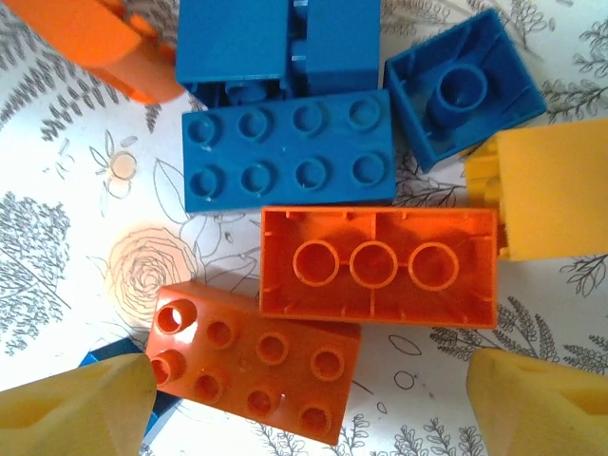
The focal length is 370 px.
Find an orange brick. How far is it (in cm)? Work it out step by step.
Pixel: (275, 372)
Edge pixels: (151, 333), (348, 386)
Span in pixels = sqrt((348 - 151)^2 + (386 - 333)^2) = 204 px
Actual span: about 6.2 cm
Distance = focal length * actual span / span in pixels = 370 * 6.2 / 204 = 11.2 cm
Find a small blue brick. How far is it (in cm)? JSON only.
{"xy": [461, 87], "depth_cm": 10.6}
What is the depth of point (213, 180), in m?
0.110
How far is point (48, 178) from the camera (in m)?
0.144
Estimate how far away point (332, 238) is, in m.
0.110
